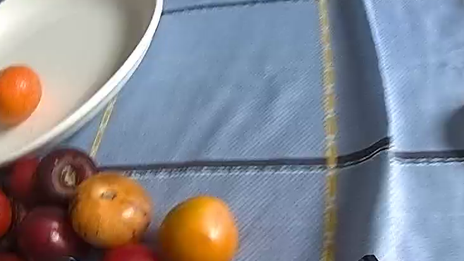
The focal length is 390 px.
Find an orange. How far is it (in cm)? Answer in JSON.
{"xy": [198, 235], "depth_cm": 17.8}
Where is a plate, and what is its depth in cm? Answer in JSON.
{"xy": [83, 24], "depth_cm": 34.7}
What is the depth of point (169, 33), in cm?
31.9
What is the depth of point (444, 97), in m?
0.223
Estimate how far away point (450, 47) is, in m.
0.243
